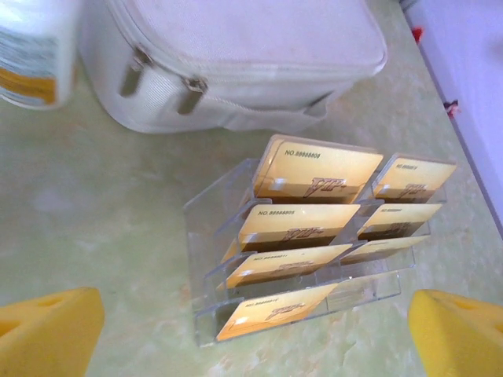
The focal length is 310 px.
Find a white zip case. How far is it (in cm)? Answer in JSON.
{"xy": [235, 40], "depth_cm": 19.3}
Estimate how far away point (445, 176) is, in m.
0.26
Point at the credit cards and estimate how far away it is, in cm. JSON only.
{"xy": [315, 169], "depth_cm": 18.3}
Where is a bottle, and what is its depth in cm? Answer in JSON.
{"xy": [31, 40], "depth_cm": 15.4}
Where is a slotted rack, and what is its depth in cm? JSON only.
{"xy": [206, 236], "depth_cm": 24.2}
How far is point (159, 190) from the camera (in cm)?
23.5
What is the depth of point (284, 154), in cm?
16.4
